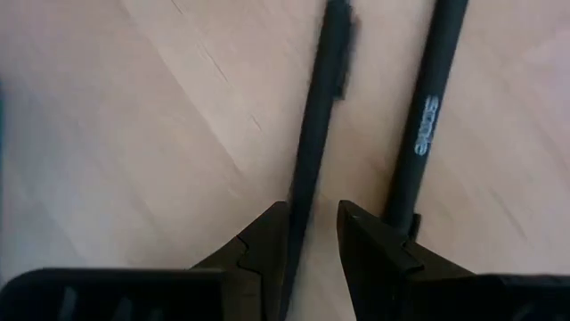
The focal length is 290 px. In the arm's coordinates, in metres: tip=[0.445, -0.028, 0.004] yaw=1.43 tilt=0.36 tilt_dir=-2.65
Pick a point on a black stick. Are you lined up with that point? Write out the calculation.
Black stick: at (313, 144)
Spot straight below the gripper: (315, 211)
Error right in the picture ~ 0.000 m
Error up in the picture ~ 0.026 m
Picture right, in the arm's axes = (cos(yaw), sin(yaw)) = (cos(1.43), sin(1.43)) = (0.140, 0.990)
Picture up, in the arm's axes = (-sin(yaw), cos(yaw)) = (-0.990, 0.140)
Move = error right * picture right + error up * picture up = 0.000 * (0.140, 0.990) + 0.026 * (-0.990, 0.140) = (-0.026, 0.004) m
Target = tip + move = (0.445, -0.028) + (-0.026, 0.004) = (0.419, -0.024) m
Distance to move = sqrt((-0.026)**2 + 0.004**2) = 0.026 m
Lined up (within 0.02 m)? 0.026 >= 0.02, so no
